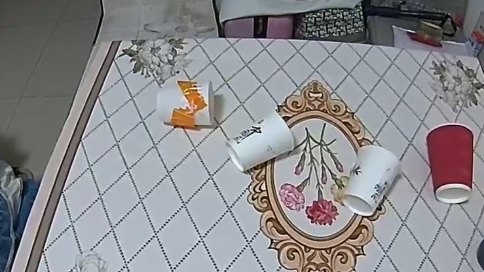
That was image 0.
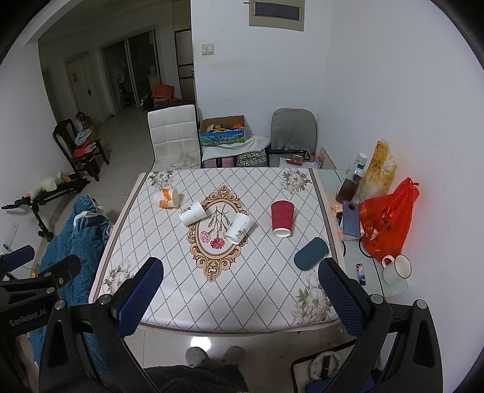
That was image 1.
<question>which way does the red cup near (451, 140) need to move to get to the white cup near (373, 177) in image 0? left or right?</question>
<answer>left</answer>
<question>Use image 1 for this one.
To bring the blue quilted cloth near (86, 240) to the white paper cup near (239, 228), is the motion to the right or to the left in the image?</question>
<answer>right</answer>
